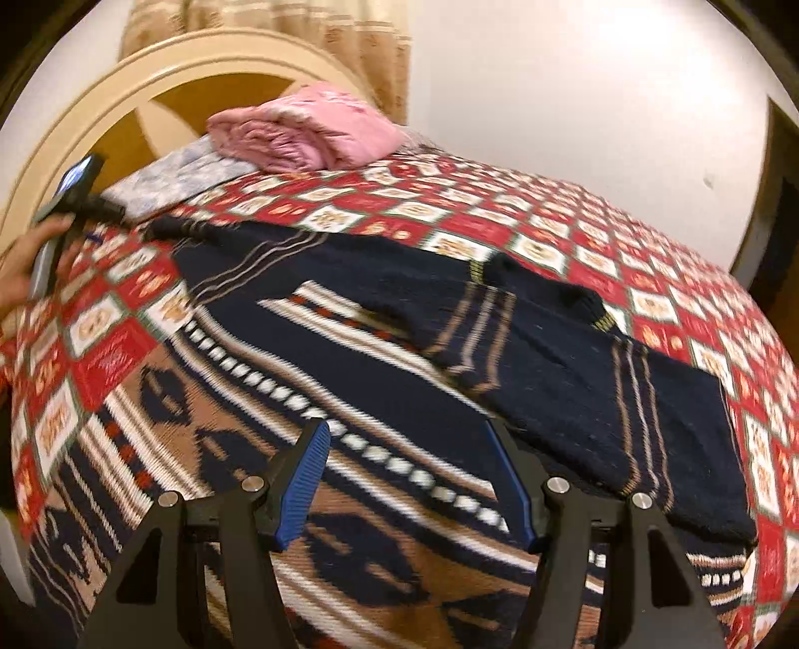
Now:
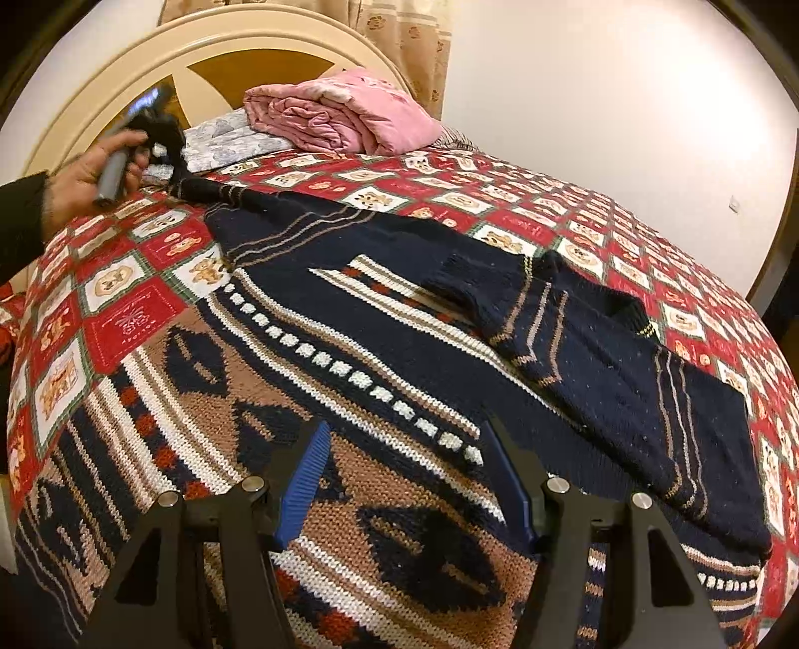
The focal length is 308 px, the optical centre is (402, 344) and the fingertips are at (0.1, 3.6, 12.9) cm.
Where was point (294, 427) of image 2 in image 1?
[243, 447]
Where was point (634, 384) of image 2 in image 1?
[586, 380]
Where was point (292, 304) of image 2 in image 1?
[243, 336]
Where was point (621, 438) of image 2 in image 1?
[564, 438]
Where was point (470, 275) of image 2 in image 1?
[407, 290]
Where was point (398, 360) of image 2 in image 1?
[334, 381]
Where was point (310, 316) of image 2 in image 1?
[259, 346]
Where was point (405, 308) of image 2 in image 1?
[345, 329]
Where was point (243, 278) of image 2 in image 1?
[203, 315]
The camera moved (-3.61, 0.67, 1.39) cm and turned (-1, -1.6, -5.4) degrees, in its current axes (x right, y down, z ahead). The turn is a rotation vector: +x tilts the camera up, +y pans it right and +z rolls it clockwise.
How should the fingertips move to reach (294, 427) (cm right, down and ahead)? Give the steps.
Match in image 1: (243, 447)
Lens distortion: too large to triangulate
Depth ≈ 13.0 cm
Right of the camera ≈ -4.9 cm
Down from the camera ≈ 3.8 cm
Offset = (right, down, depth) − fingertips = (-4.9, 3.8, 13.0) − (0.1, 3.6, 12.9) = (-5.0, 0.2, 0.1) cm
If I closed now, would that point be between the fingertips? maybe
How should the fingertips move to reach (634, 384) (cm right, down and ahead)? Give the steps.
Match in image 1: (586, 380)
Lens distortion: too large to triangulate
Depth ≈ 18.4 cm
Right of the camera ≈ 17.7 cm
Down from the camera ≈ 3.1 cm
Offset = (right, down, depth) − fingertips = (17.7, 3.1, 18.4) − (0.1, 3.6, 12.9) = (17.6, -0.5, 5.5) cm
If I closed now, would that point be between the fingertips? no
